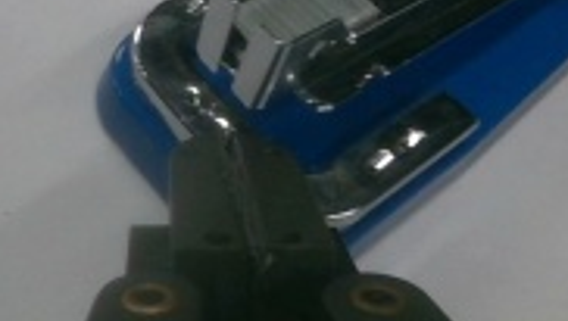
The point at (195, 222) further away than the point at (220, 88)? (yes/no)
No

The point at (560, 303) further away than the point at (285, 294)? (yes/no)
Yes

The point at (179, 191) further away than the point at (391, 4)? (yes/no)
No

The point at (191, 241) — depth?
7.7cm

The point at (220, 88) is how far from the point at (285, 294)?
3.6cm

